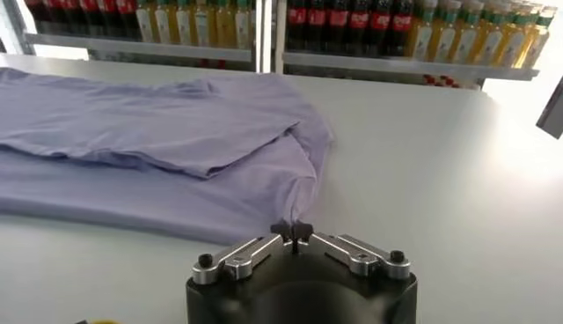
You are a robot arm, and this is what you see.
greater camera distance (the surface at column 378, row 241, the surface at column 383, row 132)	the surface at column 383, row 132
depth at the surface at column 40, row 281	0.188 meters
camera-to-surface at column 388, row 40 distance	1.001 meters
